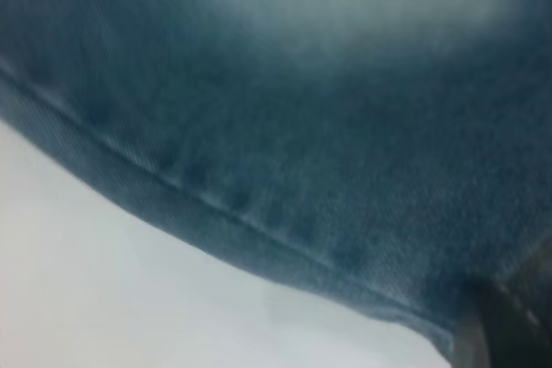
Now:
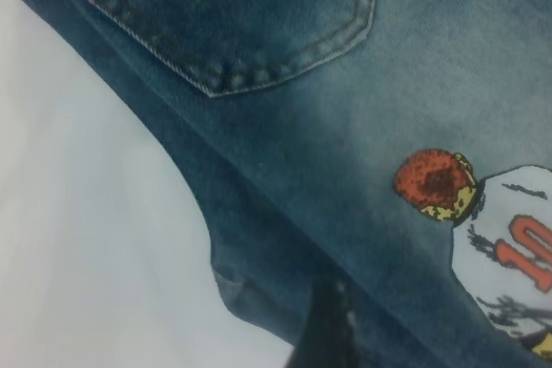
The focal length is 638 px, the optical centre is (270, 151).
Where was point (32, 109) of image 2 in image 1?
out of view
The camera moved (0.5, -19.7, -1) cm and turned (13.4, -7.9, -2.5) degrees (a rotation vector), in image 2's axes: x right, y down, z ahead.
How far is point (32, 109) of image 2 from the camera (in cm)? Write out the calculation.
In image 1: out of view, so can't triangulate
Depth by eye ≈ 27.7 cm
